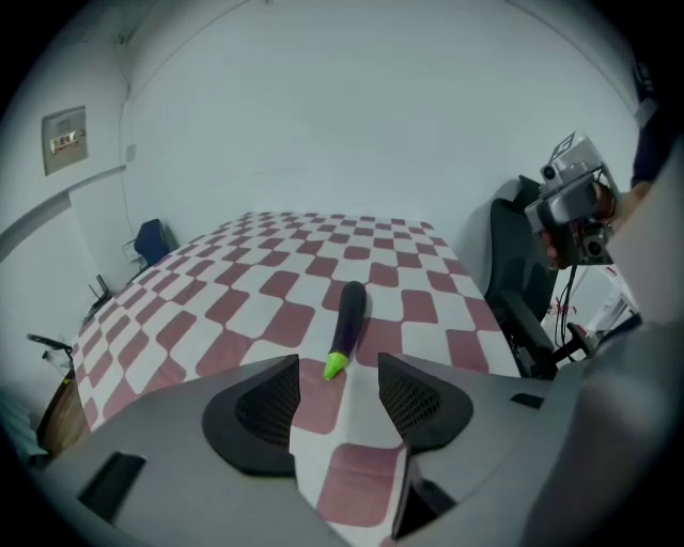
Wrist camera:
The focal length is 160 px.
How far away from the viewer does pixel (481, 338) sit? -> It's about 0.211 m away.
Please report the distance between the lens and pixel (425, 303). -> It's roughly 0.282 m from the lens.
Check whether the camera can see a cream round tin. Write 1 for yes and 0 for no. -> 0
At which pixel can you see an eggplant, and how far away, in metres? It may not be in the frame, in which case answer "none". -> (348, 315), 0.224 m
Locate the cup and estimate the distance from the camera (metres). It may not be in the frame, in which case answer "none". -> none
